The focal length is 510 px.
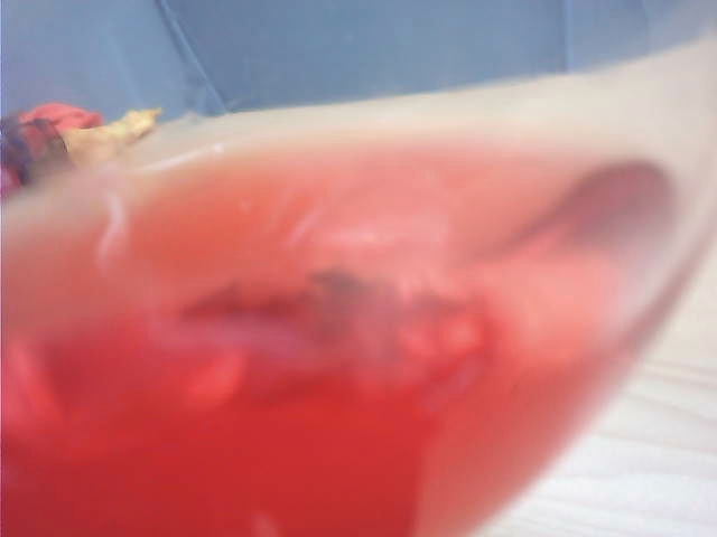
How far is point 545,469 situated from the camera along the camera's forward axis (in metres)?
0.21

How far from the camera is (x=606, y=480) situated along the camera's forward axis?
0.664 feet

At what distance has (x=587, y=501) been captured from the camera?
0.651 ft

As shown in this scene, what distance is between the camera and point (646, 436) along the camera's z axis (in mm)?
212

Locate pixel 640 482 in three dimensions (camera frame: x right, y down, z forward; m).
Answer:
(0.107, 0.084, 0.198)

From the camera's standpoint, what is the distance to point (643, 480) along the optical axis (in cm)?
19.8

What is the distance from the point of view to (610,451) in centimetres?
21.2

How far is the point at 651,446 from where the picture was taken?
0.21 metres

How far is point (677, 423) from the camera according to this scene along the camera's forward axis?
212 mm

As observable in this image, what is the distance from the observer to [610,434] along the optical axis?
0.22 meters
